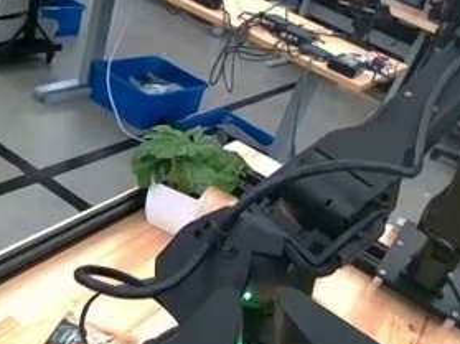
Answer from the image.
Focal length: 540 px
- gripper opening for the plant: 3.1 inches
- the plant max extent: 5.3 inches
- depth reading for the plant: 25.0 inches
